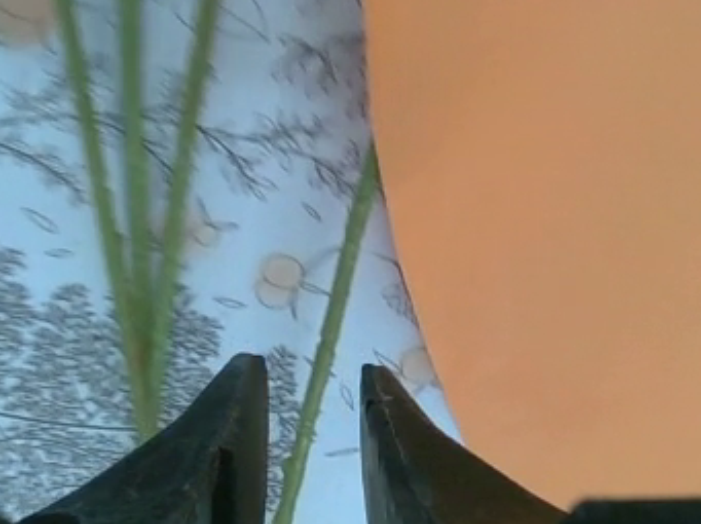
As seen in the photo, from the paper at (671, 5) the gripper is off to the left.
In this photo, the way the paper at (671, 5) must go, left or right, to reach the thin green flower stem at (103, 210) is left.
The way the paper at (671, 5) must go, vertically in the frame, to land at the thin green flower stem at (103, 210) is down.
